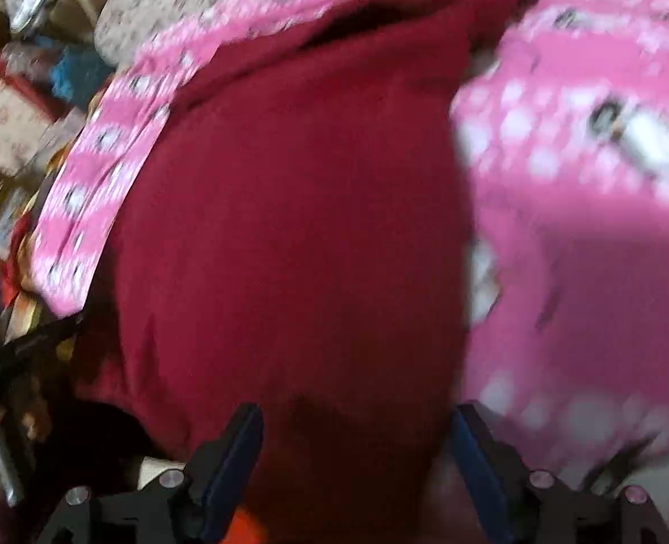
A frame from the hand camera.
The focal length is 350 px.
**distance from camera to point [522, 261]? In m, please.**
0.11 m

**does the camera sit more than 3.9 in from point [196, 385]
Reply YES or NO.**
YES

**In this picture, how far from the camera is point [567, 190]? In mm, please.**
108 mm

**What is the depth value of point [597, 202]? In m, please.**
0.10 m

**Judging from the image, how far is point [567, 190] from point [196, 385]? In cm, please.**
20 cm

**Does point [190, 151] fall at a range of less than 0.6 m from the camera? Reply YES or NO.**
YES

